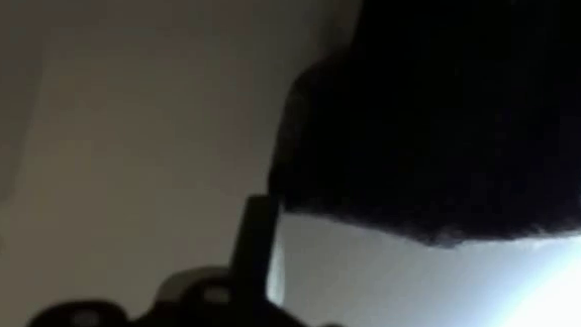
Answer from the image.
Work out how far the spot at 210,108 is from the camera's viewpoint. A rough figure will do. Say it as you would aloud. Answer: two hundred seven millimetres
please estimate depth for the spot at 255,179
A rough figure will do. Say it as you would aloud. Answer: two hundred twenty-nine millimetres
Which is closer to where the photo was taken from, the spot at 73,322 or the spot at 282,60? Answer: the spot at 73,322
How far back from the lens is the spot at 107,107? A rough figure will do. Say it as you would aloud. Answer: one hundred ninety-eight millimetres
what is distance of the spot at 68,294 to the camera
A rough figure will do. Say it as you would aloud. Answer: two hundred forty-five millimetres
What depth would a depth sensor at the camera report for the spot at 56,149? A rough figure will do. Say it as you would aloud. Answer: two hundred five millimetres
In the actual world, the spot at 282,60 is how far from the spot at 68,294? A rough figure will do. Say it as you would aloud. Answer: one hundred seven millimetres
